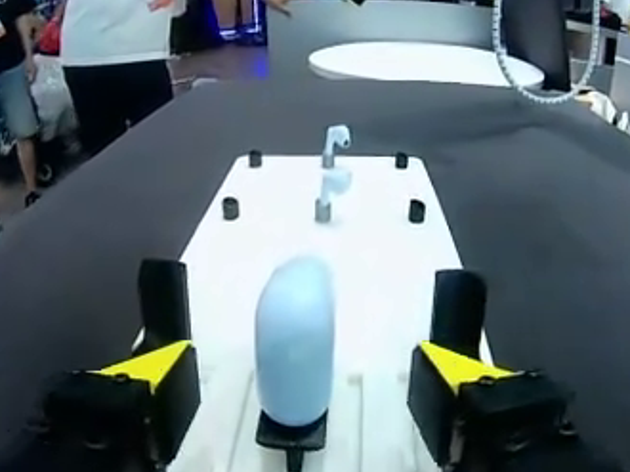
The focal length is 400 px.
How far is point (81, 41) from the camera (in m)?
0.993
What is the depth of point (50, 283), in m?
0.203
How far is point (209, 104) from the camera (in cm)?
54.5
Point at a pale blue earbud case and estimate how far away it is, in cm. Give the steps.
Position in the image: (294, 337)
Edges: (254, 341), (333, 341)
Span in pixels = 333 - 254 = 79 px
Real span ≈ 2.1 cm
Distance = focal length × real span / span in pixels = 400 × 2.1 / 79 = 10.6 cm
